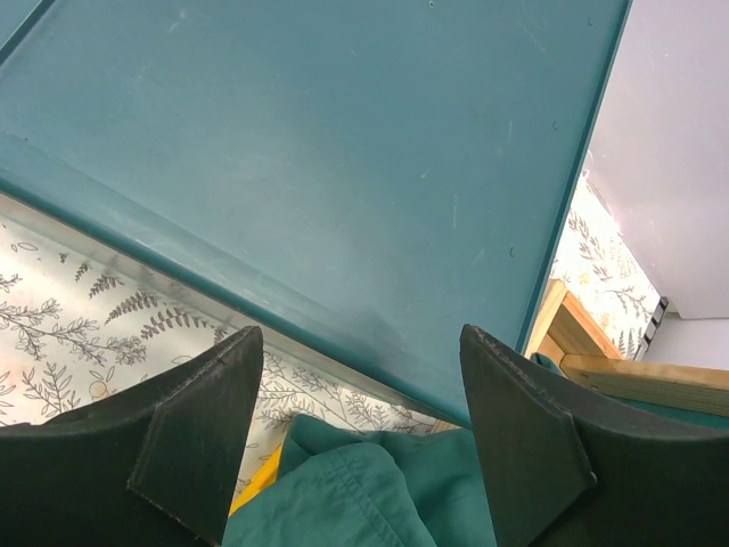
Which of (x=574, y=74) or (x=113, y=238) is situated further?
(x=574, y=74)

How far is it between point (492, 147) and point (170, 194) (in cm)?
14.9

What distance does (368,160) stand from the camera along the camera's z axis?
0.183 m

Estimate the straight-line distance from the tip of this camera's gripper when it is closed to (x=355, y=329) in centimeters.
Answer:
2.5

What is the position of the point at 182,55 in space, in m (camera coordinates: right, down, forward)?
(-0.062, -0.076, 0.151)

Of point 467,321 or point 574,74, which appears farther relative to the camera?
point 574,74

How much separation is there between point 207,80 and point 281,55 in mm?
31

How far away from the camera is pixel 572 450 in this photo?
0.229 ft

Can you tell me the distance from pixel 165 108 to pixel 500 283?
0.516ft

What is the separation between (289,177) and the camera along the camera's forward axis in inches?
6.55

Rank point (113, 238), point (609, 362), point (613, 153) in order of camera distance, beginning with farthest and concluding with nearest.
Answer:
point (613, 153)
point (609, 362)
point (113, 238)

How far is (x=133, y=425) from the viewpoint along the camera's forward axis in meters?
0.069

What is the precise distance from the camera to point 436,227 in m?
0.197

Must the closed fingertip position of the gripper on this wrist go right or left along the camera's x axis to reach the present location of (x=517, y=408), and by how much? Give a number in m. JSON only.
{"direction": "right", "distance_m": 0.034}

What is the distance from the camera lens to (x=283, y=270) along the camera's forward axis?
162mm

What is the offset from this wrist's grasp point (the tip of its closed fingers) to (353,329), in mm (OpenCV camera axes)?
(-3, 1, 25)

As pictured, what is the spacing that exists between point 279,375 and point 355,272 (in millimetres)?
172

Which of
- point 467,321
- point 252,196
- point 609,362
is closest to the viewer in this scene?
point 252,196

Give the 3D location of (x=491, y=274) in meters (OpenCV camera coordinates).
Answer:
(0.059, -0.002, 0.210)

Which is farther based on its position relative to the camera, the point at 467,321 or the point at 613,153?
the point at 613,153

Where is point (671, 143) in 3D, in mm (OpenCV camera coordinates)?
(310, -137, 447)

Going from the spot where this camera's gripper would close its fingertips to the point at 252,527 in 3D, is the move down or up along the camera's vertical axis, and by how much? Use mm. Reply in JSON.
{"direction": "down", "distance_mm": 121}

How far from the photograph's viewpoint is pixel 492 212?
0.214 m

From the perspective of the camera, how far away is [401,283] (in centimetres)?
18.6

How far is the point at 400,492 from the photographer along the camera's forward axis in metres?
0.243

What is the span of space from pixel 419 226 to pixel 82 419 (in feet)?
0.482

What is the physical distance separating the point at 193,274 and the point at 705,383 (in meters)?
0.385
